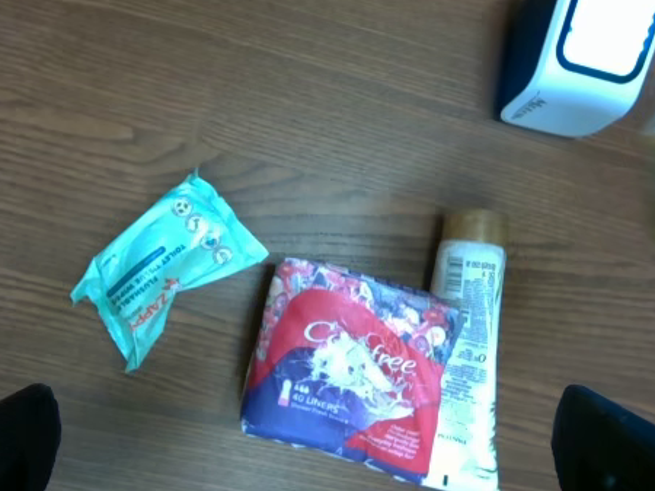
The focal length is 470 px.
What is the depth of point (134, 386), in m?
0.34
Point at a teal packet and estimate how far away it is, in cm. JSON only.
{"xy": [187, 245], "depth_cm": 32.9}
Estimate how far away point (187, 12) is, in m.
0.37
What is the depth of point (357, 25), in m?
0.40
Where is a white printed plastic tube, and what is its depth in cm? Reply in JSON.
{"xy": [472, 252], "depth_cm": 34.0}
